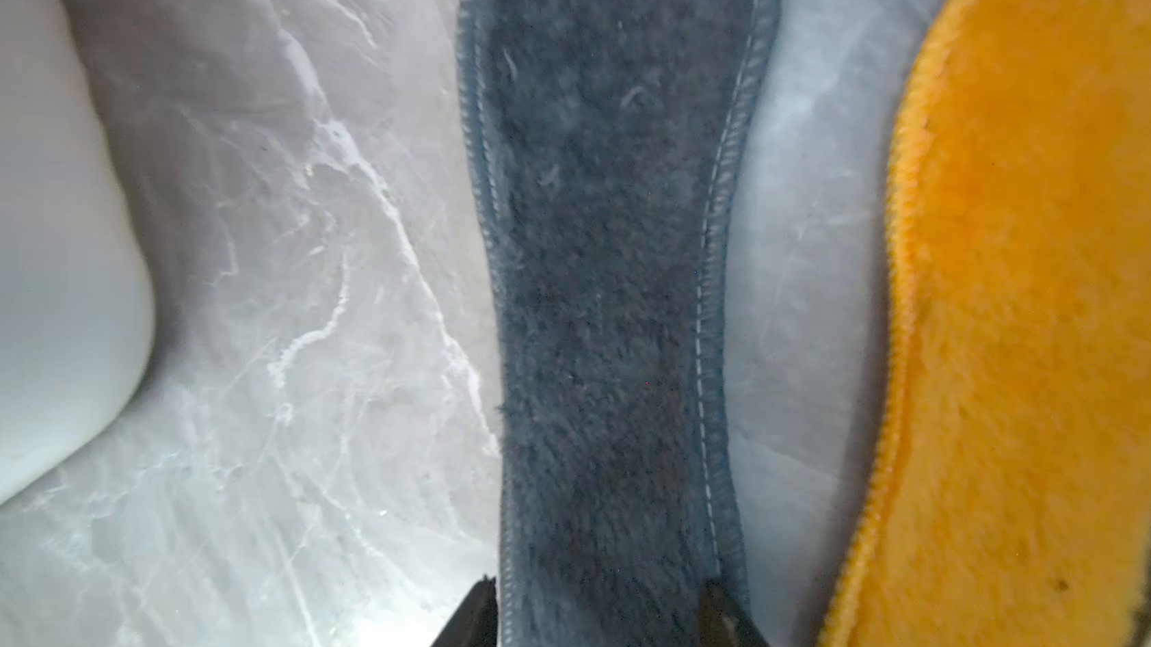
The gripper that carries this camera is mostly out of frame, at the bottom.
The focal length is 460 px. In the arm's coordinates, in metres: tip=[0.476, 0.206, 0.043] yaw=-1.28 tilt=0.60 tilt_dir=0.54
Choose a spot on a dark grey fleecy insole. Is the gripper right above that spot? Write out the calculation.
Dark grey fleecy insole: pixel (615, 40)
Where the gripper would land: (615, 571)
Gap right in the picture ≈ 0.002 m
Gap up in the picture ≈ 0.128 m
Picture right, in the arm's axes = (cos(yaw), sin(yaw)) = (cos(-1.28), sin(-1.28)) = (0.287, -0.958)
Picture up, in the arm's axes = (-sin(yaw), cos(yaw)) = (0.958, 0.287)
Move = gap right × picture right + gap up × picture up = 0.002 × (0.287, -0.958) + 0.128 × (0.958, 0.287) = (0.123, 0.035) m
Goal = tip + move = (0.476, 0.206) + (0.123, 0.035) = (0.599, 0.241) m
Distance to move = √(0.123² + 0.035²) = 0.128 m
Lined up (within 0.02 m)? 0.128 ≥ 0.02, so no
